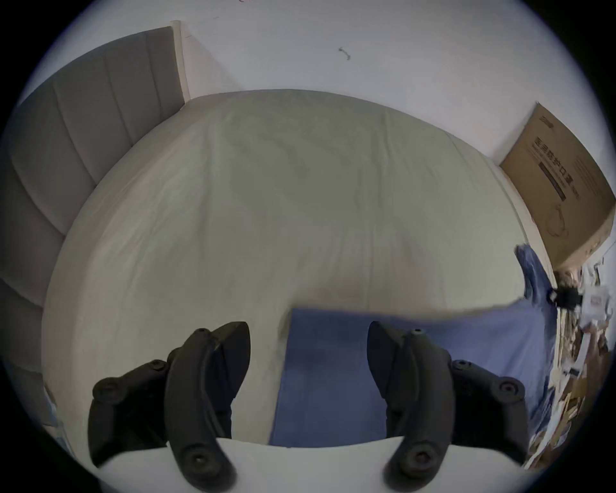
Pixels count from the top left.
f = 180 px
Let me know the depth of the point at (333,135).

11.6 inches

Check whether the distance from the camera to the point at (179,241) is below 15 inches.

Yes

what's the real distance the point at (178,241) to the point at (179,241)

0.1 inches

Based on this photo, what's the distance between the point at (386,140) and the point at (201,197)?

14.1 inches

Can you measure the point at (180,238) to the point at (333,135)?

11.7 inches

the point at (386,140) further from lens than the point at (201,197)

Yes

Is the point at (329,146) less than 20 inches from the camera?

Yes

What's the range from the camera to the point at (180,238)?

6.5 inches

